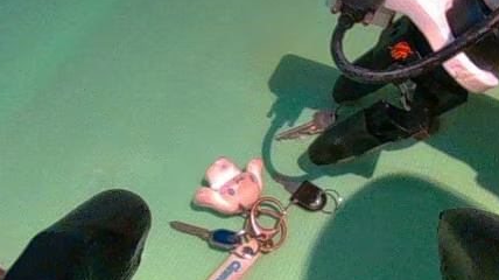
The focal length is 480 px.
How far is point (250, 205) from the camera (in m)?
0.291
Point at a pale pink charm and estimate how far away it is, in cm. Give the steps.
Position in the image: (233, 190)
Edges: (208, 184), (262, 186)
Span in pixels = √((262 − 208)² + (186 − 184)²) = 54 px
True span ≈ 3.3 cm
Distance = focal length × true span ÷ span in pixels = 480 × 3.3 ÷ 54 = 29.3 cm
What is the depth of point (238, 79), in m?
0.362
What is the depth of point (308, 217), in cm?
30.4
